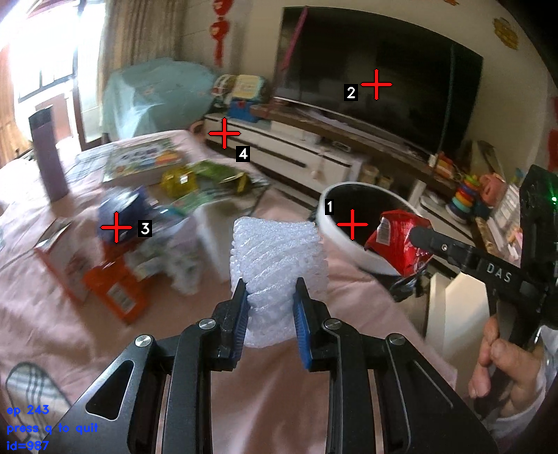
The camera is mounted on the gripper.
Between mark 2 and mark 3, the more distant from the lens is mark 2.
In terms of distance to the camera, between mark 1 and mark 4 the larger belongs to mark 4.
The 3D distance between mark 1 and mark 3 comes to thirty-nine centimetres.
